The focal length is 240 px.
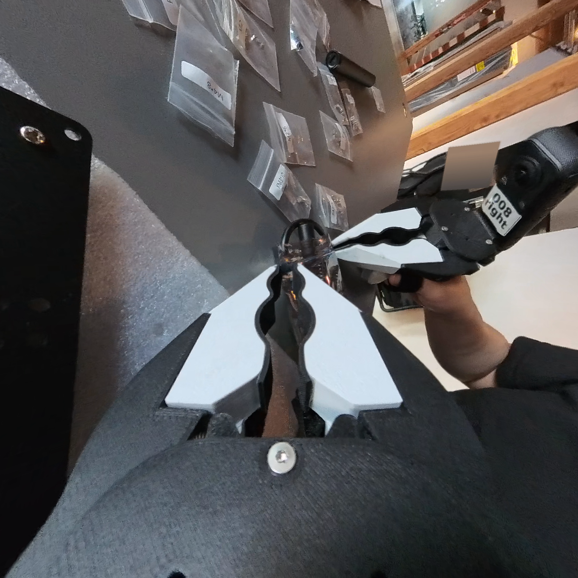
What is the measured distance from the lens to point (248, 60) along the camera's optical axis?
0.562 ft

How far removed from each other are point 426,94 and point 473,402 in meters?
5.840

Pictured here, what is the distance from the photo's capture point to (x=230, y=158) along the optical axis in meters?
0.148

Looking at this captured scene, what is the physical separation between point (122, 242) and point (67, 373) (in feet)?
0.159

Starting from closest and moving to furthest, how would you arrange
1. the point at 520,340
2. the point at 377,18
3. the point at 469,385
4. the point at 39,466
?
the point at 39,466
the point at 520,340
the point at 469,385
the point at 377,18

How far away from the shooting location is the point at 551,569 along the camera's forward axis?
0.524 ft

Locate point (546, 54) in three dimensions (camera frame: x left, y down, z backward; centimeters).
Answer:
(-471.7, -430.3, -444.1)

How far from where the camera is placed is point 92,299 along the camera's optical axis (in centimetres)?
8.5

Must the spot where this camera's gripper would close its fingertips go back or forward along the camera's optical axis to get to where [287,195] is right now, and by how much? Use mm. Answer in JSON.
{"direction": "forward", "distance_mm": 32}

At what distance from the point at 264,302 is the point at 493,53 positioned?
5083 mm

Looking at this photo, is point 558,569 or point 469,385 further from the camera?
point 469,385

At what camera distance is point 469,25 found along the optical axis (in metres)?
4.687

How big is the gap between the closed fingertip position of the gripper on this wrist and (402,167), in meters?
0.504

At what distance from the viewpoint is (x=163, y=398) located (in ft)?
0.216

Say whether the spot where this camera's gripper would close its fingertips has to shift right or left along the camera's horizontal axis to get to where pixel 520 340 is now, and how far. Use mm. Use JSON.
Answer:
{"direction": "right", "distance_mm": 321}

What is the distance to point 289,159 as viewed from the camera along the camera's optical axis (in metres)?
0.194

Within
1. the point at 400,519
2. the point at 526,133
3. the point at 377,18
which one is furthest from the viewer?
the point at 526,133

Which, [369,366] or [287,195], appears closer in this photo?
[369,366]

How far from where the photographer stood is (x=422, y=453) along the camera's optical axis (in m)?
0.054

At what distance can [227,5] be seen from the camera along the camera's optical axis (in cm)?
15.4

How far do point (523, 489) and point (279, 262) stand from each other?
26.5cm

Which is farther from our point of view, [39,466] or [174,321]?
[174,321]

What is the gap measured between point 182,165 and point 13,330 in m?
0.095

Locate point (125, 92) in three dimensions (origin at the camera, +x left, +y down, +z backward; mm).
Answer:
(71, -86, -106)

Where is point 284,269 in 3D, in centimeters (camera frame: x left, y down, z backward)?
(0.3, -1.2, -14.6)

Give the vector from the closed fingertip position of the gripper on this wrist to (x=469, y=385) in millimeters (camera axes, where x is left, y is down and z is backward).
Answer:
(-278, 163, -221)

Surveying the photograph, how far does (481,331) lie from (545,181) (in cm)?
21.8
